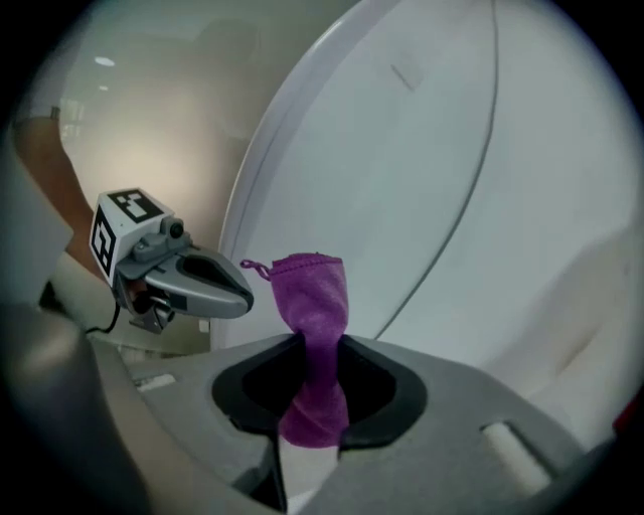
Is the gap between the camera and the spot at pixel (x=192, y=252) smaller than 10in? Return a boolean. true
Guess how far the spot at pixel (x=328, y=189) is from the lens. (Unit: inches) 12.3in
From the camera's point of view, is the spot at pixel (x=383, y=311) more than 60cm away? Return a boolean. false
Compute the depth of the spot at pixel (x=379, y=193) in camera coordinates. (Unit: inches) 11.7in
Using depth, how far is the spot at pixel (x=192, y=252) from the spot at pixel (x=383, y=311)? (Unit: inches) 13.3in
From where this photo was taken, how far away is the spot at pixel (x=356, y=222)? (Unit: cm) 32.3cm
